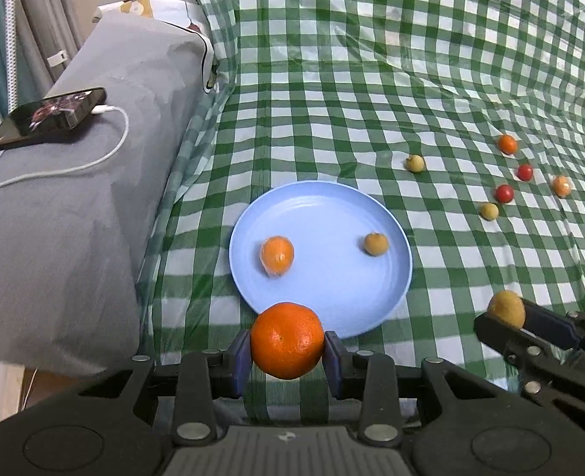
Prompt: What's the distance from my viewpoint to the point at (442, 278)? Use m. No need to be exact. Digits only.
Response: 0.34

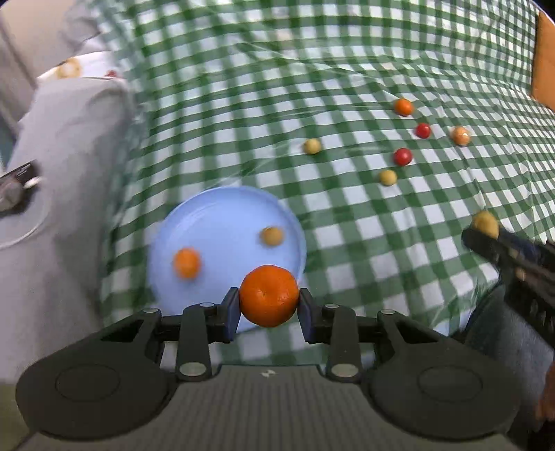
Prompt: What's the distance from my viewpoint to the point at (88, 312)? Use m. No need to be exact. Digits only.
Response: 0.26

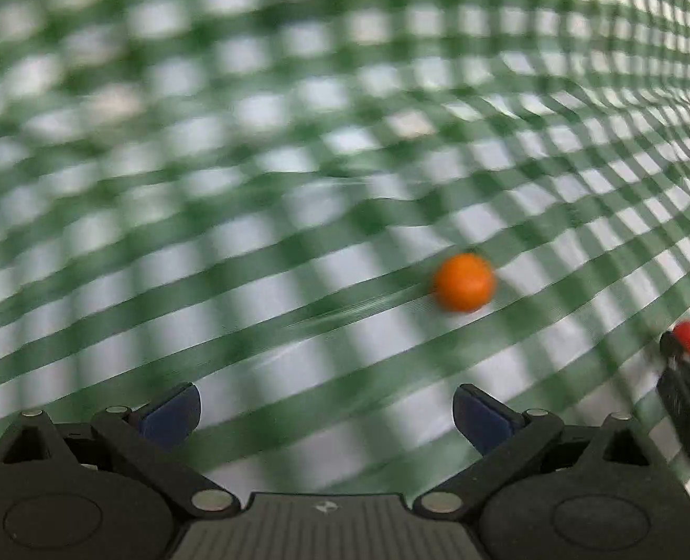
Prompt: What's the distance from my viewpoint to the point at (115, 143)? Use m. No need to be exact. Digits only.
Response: 0.27

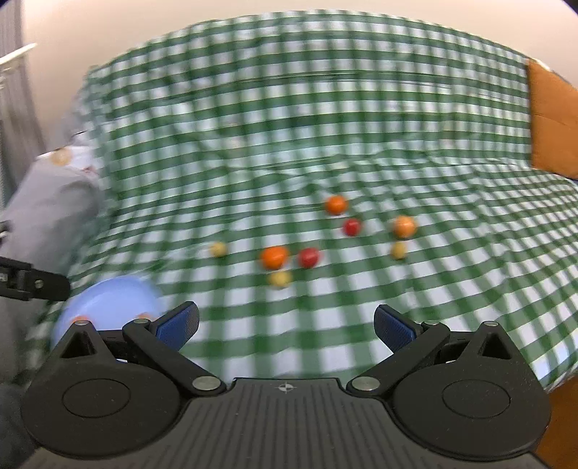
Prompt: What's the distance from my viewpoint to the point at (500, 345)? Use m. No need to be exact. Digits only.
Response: 0.06

